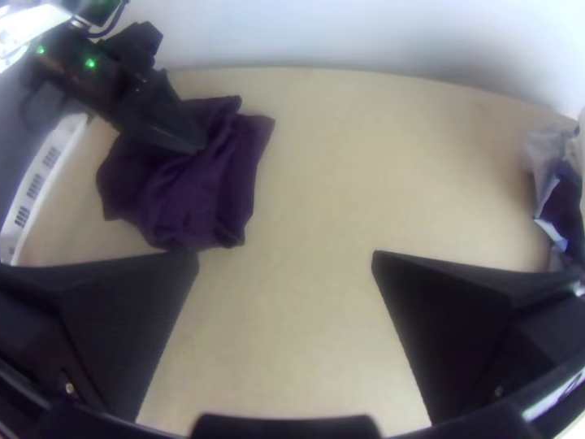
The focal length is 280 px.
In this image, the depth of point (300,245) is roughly thirty-two centimetres.
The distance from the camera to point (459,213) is twenty-eight centimetres.
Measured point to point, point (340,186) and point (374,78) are twenty-one centimetres apart.
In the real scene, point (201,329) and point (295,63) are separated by fifty-seven centimetres, point to point.
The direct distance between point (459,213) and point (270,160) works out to twenty-six centimetres.
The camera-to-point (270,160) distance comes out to thirty-eight centimetres.
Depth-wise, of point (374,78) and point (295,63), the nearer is point (374,78).
